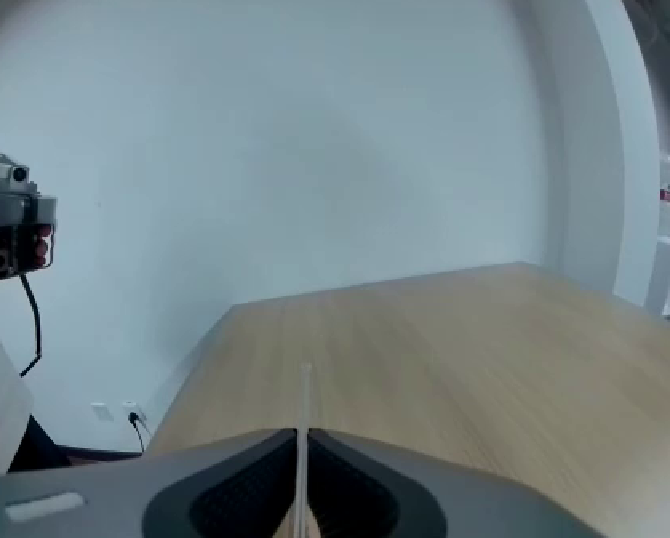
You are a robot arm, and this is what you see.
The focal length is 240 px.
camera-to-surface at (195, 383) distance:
308mm.
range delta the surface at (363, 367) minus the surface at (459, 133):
-345mm.
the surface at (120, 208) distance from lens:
540mm.
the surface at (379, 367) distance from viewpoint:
308mm.
